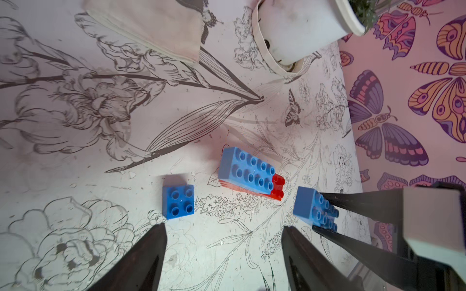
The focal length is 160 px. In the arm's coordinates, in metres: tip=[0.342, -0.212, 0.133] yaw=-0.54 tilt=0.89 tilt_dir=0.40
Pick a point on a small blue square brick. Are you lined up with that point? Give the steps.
Small blue square brick: pixel (177, 195)
Where the gripper would land if it went straight down: (170, 210)
Error right in the picture ≈ 0.006 m
Error up in the picture ≈ 0.014 m
Picture right, in the arm's axes = (cos(yaw), sin(yaw)) = (cos(-0.54), sin(-0.54)) = (0.858, -0.514)
Picture up, in the arm's axes = (-sin(yaw), cos(yaw)) = (0.514, 0.858)
Move = error right × picture right + error up × picture up = 0.006 × (0.858, -0.514) + 0.014 × (0.514, 0.858) = (0.012, 0.009) m
New position = tip + move = (0.342, -0.212) + (0.012, 0.009) = (0.354, -0.203) m
Length of the move = √(0.012² + 0.009²) = 0.015 m
Lined up (within 0.02 m)? 0.015 < 0.02, so yes
